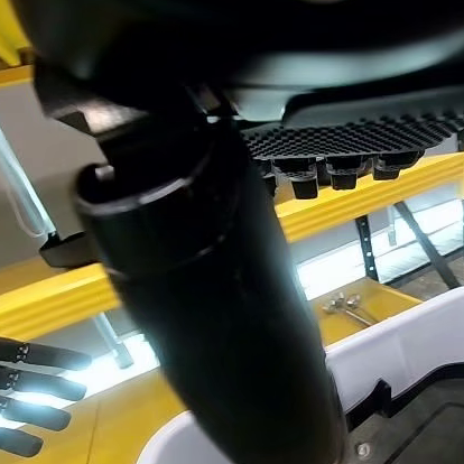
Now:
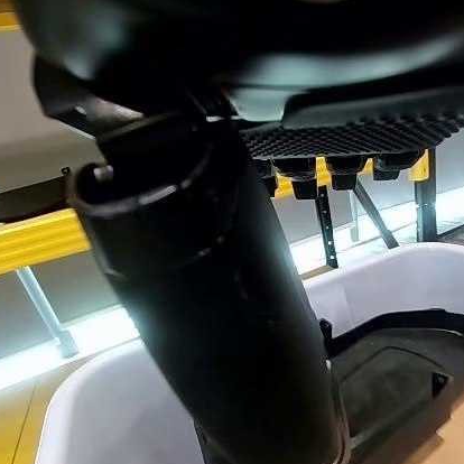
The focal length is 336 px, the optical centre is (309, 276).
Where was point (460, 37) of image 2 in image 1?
on the gripper
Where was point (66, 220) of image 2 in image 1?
hidden
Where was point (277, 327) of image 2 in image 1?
on the gripper
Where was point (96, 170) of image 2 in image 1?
on the gripper
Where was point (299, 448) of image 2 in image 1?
on the gripper
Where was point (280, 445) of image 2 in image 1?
on the gripper
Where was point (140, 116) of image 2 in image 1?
on the gripper
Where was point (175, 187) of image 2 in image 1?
on the gripper
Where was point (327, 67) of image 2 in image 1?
on the gripper
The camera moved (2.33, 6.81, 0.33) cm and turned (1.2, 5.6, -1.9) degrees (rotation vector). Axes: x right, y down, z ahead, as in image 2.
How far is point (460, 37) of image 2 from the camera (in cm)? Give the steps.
Same point in image 1: it moves with the camera, so can't triangulate
Depth: about 4.3 cm
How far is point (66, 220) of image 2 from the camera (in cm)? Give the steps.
Same point in image 1: hidden, so can't triangulate
Depth: about 43.9 cm
